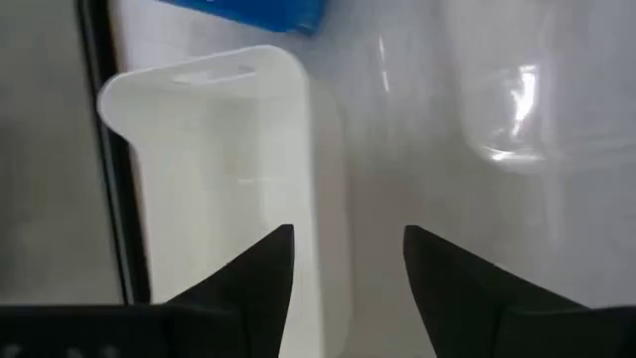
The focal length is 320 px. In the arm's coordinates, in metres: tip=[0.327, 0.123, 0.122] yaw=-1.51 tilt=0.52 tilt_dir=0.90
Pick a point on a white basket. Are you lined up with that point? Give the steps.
White basket: pixel (208, 179)
Spot straight below the gripper: (403, 208)
Error right in the picture: about -0.159 m
Error up in the picture: about 0.021 m
Picture right, in the arm's axes = (cos(yaw), sin(yaw)) = (cos(-1.51), sin(-1.51)) = (0.061, -0.998)
Picture up, in the arm's axes = (-sin(yaw), cos(yaw)) = (0.998, 0.061)
Move = error right * picture right + error up * picture up = -0.159 * (0.061, -0.998) + 0.021 * (0.998, 0.061) = (0.011, 0.160) m
Target = tip + move = (0.327, 0.123) + (0.011, 0.160) = (0.338, 0.283) m
Distance to move = sqrt(0.011^2 + 0.160^2) = 0.160 m
Lined up (within 0.02 m)? 0.160 >= 0.02, so no
